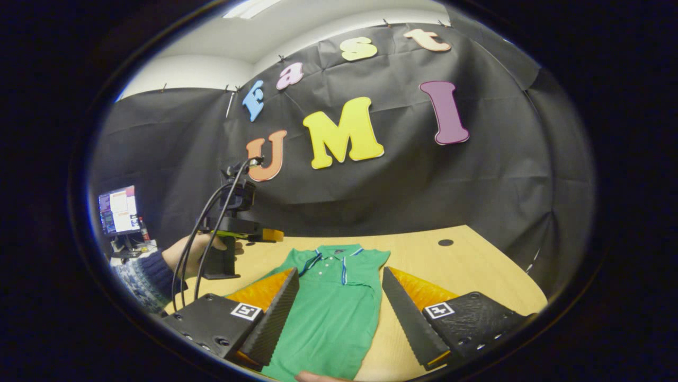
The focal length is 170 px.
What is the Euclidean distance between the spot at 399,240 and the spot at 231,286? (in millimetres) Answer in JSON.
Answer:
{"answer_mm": 623}
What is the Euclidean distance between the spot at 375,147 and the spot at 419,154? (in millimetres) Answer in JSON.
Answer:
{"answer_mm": 181}
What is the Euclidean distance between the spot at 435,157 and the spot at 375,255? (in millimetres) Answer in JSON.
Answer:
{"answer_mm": 466}
